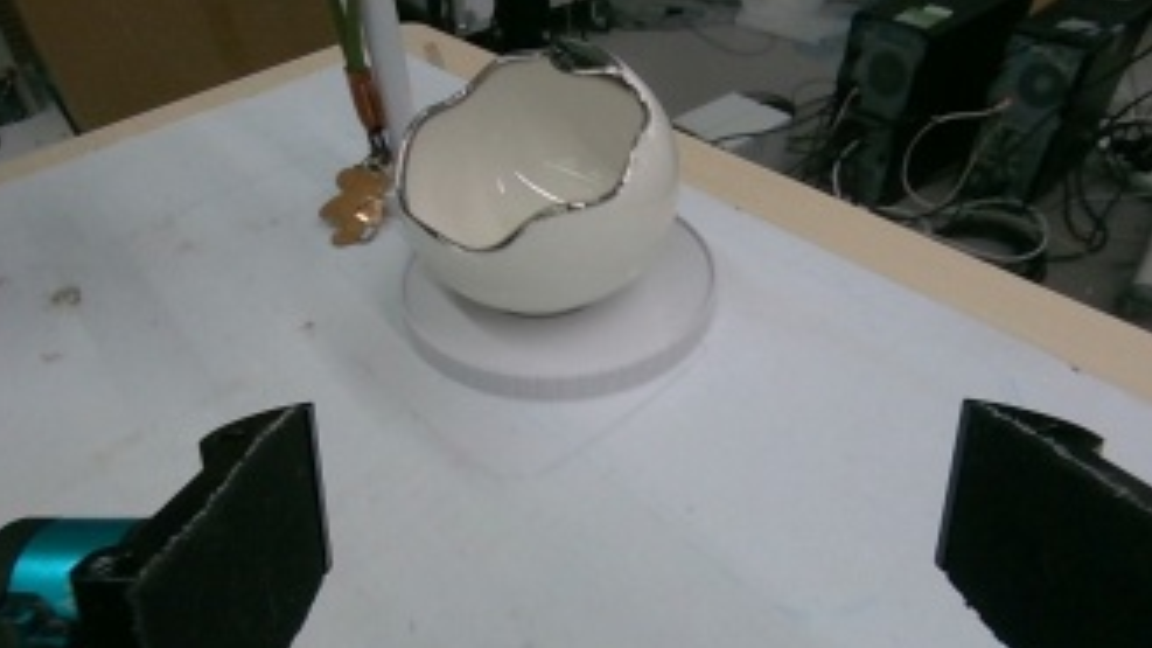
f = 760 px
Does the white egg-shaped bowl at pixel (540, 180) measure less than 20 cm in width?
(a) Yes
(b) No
a
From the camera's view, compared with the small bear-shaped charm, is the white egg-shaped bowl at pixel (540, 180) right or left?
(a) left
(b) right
b
